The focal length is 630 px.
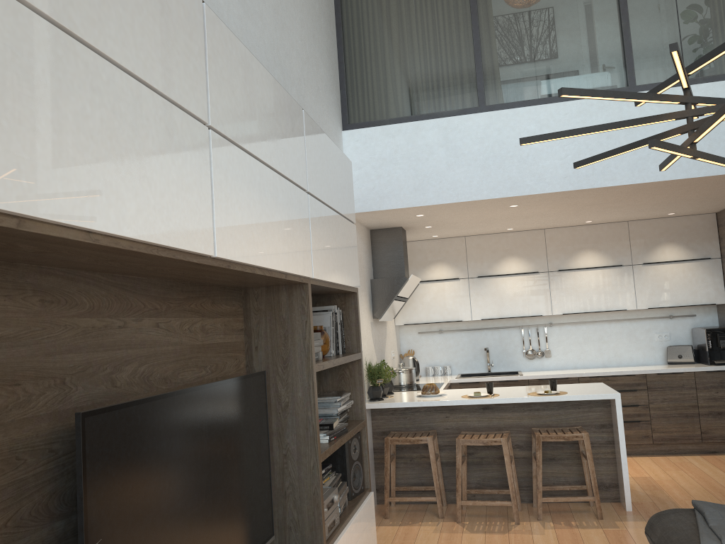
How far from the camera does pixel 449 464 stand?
5080mm

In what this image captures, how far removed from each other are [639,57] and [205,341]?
411 centimetres

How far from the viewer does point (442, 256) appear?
707 centimetres

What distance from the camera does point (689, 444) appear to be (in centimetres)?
621

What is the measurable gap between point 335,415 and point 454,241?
400 centimetres

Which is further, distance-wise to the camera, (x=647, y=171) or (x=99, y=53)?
(x=647, y=171)

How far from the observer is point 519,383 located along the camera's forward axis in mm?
6544

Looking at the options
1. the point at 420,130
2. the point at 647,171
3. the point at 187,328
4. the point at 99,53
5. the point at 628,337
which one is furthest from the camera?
the point at 628,337

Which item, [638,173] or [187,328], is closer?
[187,328]

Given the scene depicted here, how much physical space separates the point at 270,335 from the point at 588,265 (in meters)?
4.87

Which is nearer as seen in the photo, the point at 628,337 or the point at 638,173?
the point at 638,173

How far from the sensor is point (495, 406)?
5.04 m

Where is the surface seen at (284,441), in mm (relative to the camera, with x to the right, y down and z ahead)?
(-340, 743, 2750)

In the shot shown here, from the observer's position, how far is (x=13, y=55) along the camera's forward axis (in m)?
1.09

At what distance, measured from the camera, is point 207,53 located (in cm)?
189

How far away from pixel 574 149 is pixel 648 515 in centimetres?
273

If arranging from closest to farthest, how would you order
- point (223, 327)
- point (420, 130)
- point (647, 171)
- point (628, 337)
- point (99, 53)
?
point (99, 53), point (223, 327), point (647, 171), point (420, 130), point (628, 337)

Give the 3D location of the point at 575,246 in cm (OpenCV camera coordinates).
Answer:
(231, -28, 678)

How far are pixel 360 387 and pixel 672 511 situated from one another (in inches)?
69.8

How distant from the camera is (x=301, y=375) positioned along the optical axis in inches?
109

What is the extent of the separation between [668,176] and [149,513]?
434 cm

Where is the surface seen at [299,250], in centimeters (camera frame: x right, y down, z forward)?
(-26, -9, 262)

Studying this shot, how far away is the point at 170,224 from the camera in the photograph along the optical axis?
5.18ft
